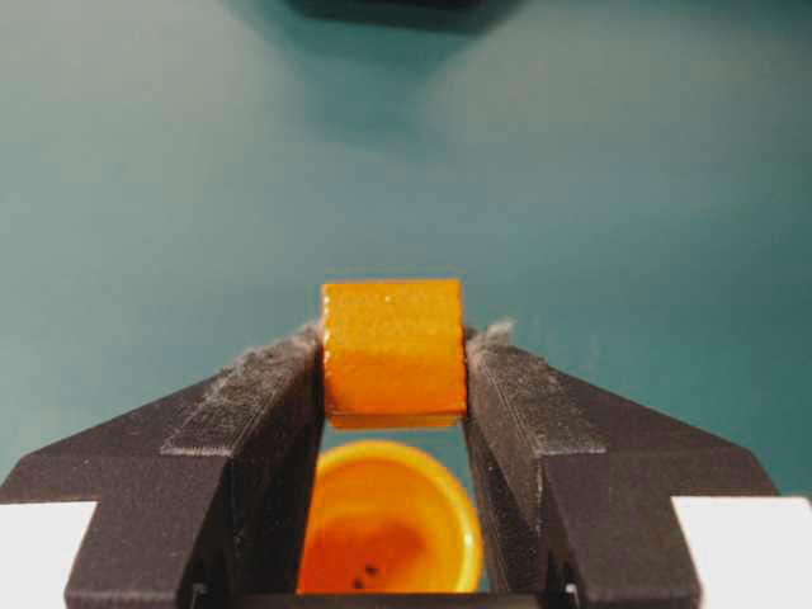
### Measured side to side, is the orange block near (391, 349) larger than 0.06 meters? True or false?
False.

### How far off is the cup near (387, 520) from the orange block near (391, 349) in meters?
0.15

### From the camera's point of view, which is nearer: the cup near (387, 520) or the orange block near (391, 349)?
orange block

